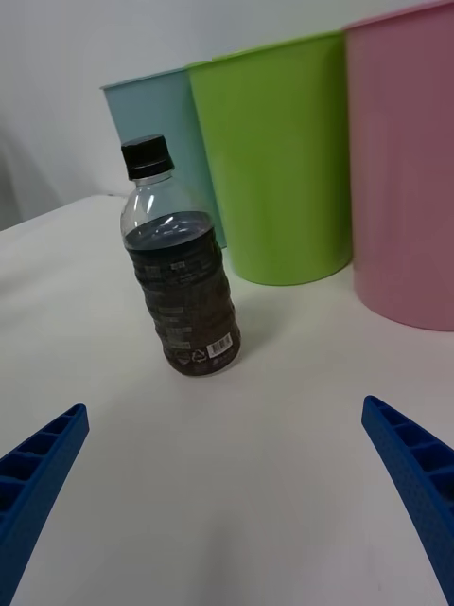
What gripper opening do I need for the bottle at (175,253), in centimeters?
About 6.2 cm, judging by the image.
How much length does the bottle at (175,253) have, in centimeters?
around 18.0 cm
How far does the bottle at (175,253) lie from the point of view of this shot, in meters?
The depth is 0.250 m.
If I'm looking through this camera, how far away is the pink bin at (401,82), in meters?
Looks like 0.224 m.
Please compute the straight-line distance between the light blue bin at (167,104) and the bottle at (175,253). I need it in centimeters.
My estimate is 24.4 cm.
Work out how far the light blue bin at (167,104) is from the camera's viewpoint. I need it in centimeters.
I'd say 40.6 cm.
